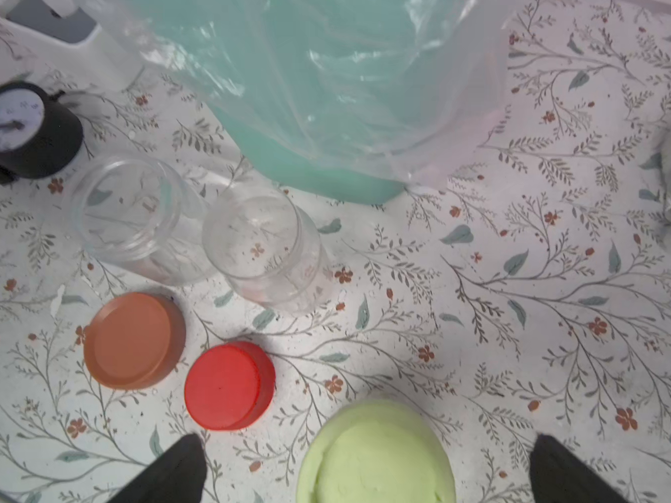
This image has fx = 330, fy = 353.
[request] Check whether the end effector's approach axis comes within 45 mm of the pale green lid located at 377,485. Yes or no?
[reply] no
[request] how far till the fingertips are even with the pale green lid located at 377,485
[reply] roughly 4.8 cm
